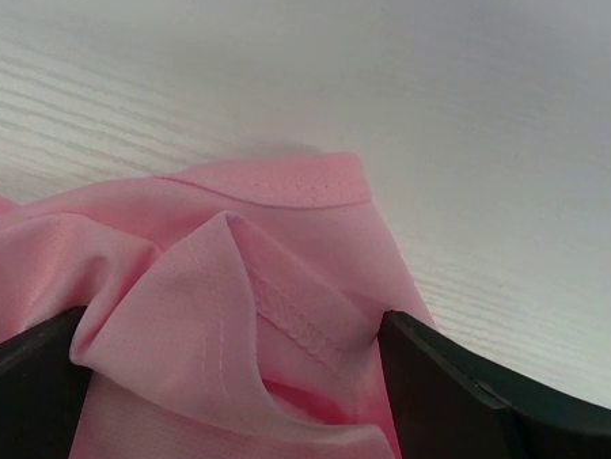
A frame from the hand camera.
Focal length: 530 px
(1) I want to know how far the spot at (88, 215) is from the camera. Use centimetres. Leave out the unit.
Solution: 12.9
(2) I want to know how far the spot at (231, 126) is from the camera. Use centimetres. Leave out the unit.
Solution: 15.2
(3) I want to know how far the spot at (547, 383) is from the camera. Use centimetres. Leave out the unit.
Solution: 17.6
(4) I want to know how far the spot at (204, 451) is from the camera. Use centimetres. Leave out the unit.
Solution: 13.2
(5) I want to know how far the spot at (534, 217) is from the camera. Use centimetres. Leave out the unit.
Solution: 17.3
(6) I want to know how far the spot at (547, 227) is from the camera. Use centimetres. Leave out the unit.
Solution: 17.5
